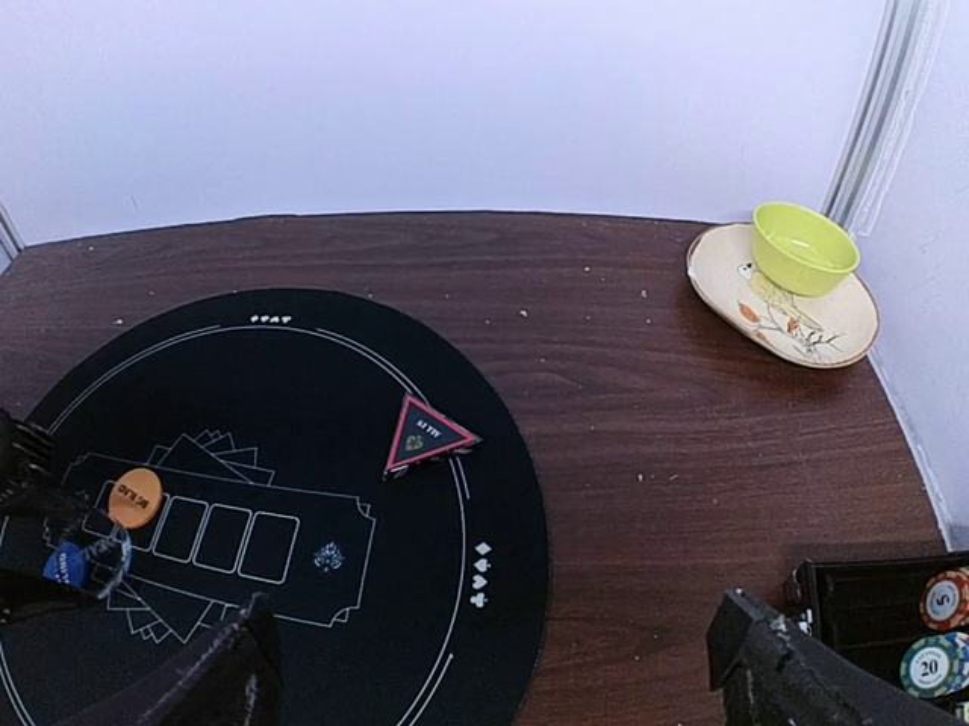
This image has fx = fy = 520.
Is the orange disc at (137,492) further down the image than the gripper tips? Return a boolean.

False.

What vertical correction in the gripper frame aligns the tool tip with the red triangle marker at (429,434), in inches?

You'd move 3.7 inches down.

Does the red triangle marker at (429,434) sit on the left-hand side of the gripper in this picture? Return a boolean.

True

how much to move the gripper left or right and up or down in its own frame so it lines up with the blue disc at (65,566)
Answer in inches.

The in-plane displacement from the gripper axis to the blue disc at (65,566) amounts to 11.5 inches left and 5.5 inches down.

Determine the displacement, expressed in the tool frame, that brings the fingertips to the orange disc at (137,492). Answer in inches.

You'd move 10.3 inches left, 4.9 inches down and 7.0 inches forward.

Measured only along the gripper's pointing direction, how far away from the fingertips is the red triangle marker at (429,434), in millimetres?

225 millimetres from the fingertips.

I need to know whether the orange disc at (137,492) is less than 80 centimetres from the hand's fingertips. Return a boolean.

True

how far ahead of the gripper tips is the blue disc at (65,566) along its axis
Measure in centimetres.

About 10.5 centimetres, forward only.

